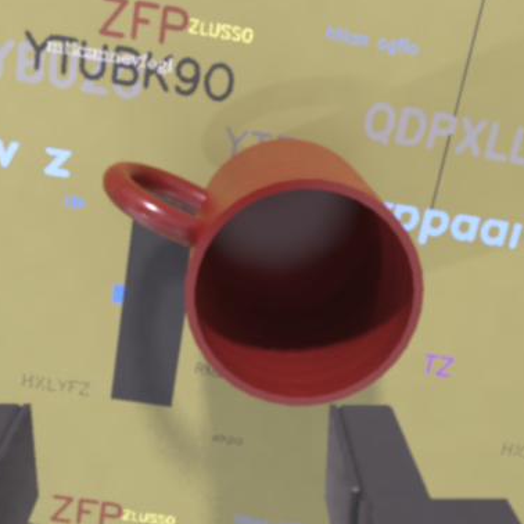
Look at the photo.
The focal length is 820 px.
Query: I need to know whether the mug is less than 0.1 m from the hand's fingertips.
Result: No.
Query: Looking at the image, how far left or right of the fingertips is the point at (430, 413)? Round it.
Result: 0.10 m to the right.
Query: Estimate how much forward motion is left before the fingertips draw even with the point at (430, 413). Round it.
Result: 0.19 m.
